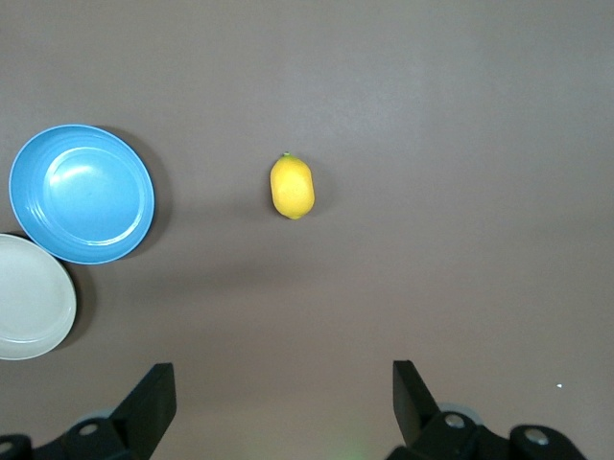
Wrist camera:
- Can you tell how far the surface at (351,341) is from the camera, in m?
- 0.61 m
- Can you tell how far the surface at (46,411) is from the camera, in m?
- 0.62 m
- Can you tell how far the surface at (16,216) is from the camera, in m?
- 0.52 m
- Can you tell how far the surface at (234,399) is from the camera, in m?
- 0.63 m
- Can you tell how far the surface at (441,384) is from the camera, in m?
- 0.63 m
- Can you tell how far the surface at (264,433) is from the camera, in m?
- 0.64 m
